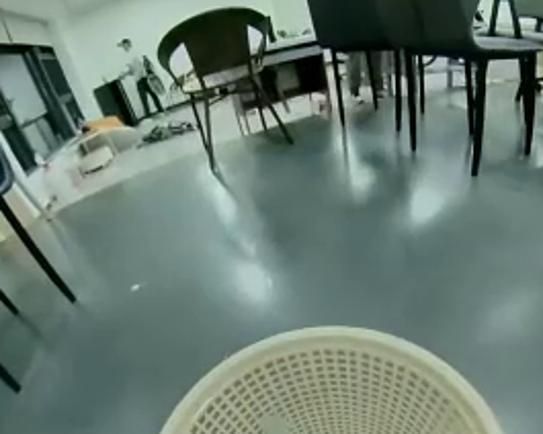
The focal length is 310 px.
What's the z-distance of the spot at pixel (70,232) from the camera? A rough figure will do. 153 cm
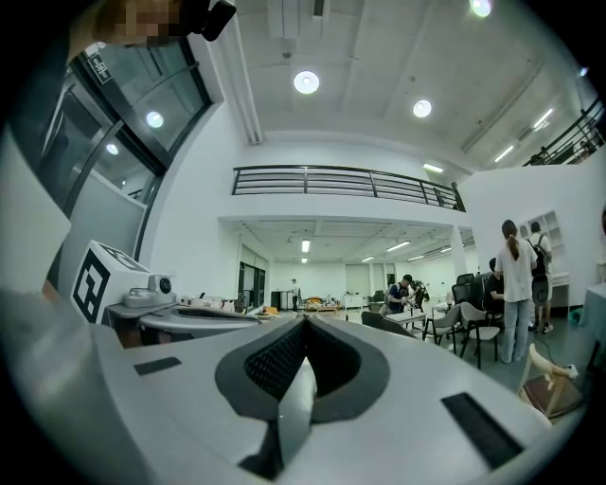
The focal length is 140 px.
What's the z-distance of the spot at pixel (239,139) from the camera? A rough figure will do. 299 cm
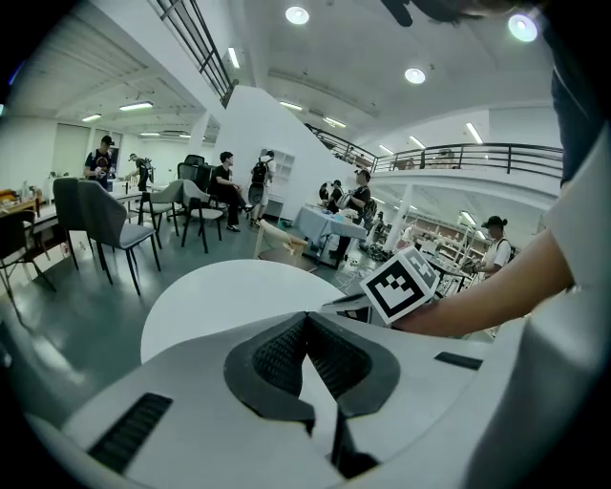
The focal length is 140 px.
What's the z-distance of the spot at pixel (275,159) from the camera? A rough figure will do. 374 cm
